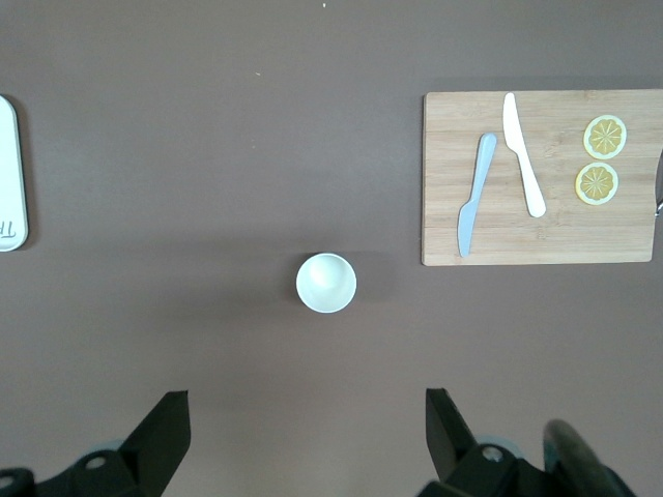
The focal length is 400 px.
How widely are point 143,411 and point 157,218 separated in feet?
0.989

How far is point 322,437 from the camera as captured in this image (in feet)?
2.057

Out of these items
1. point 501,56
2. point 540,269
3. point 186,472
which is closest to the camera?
point 501,56

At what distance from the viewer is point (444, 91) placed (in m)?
0.556

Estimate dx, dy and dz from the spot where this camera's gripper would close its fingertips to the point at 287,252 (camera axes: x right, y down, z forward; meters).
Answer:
(-0.057, -0.057, 0.422)

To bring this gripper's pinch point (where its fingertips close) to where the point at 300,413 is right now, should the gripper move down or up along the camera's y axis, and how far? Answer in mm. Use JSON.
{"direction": "down", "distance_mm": 195}

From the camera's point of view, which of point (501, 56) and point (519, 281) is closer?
point (501, 56)

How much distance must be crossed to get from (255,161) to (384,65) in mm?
223

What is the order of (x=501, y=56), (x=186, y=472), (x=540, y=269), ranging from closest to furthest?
(x=501, y=56) < (x=540, y=269) < (x=186, y=472)

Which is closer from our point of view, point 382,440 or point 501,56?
point 501,56

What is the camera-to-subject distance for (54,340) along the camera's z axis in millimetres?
601

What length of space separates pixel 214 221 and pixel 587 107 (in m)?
0.549

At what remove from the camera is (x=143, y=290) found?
0.591 m

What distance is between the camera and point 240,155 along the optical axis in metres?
0.566

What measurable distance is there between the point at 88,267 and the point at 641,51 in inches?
33.19

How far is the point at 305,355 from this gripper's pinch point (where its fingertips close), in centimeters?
45.7

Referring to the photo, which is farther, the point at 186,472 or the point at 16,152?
the point at 186,472

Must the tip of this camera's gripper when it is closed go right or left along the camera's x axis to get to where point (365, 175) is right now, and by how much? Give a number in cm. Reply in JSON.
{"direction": "right", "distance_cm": 5.5}

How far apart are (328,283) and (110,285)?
325mm

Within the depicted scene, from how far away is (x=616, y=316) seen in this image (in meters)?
0.603

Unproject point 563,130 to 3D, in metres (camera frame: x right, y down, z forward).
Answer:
(0.321, -0.167, 0.556)

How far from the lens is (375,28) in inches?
21.40

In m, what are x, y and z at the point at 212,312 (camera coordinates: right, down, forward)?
(-0.180, 0.093, 0.597)

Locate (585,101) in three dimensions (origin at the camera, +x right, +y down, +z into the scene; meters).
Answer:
(0.350, -0.206, 0.552)

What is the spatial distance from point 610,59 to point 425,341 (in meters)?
0.475

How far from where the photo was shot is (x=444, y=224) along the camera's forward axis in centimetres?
57.0

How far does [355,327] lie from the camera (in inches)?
23.74
